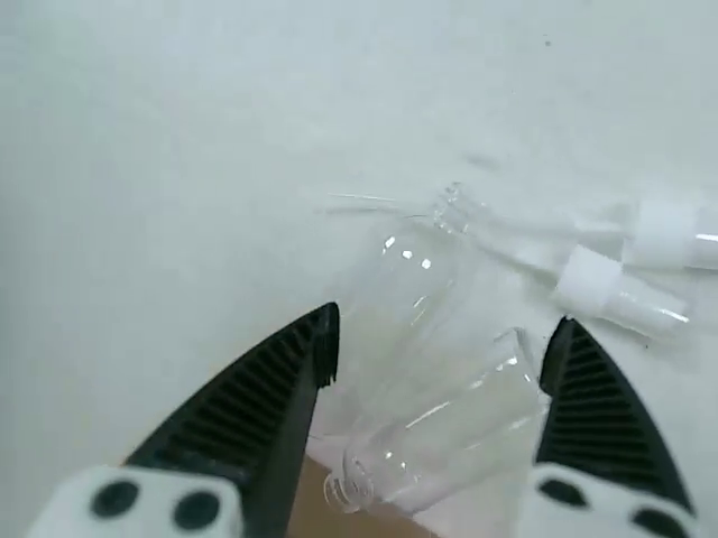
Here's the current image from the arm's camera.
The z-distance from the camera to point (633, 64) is 17.0 cm.
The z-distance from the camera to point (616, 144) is 17.6 cm.
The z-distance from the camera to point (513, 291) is 19.9 cm.
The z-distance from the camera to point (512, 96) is 18.6 cm.
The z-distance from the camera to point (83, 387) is 31.7 cm.
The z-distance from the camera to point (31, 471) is 36.0 cm.
